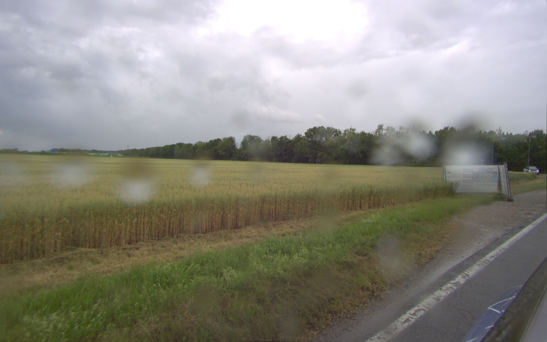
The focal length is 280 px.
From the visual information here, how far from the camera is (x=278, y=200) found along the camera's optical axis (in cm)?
893

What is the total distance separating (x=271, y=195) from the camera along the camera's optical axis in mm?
8738

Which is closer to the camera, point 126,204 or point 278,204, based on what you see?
point 126,204

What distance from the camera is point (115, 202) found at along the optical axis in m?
5.96

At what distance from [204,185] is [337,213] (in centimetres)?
474

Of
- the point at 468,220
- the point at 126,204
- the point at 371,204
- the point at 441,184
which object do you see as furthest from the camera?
the point at 441,184

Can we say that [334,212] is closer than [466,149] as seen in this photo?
Yes

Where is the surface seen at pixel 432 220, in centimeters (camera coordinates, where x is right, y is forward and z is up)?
(455, 791, -142)

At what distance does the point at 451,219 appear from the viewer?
8.31 m

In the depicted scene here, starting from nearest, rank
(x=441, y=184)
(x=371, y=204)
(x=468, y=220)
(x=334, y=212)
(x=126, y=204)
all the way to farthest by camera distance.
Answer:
(x=126, y=204) < (x=468, y=220) < (x=334, y=212) < (x=371, y=204) < (x=441, y=184)

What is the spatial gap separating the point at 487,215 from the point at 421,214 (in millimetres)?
2936

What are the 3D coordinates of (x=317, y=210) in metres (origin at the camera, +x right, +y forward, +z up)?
(1.66, 9.82, -1.44)

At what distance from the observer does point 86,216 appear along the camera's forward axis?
5723 mm

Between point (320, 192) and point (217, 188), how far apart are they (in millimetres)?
3623

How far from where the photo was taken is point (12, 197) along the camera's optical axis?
6292mm

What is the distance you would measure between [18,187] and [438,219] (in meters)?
11.7

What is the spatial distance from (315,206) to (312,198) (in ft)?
1.39

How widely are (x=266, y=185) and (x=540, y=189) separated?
76.3 ft

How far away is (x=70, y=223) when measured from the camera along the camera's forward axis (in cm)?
591

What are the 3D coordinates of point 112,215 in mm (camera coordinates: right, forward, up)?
(-3389, 6074, -985)

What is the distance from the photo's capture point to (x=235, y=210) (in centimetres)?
800

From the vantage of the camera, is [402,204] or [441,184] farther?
[441,184]

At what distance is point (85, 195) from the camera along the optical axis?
7.10 meters
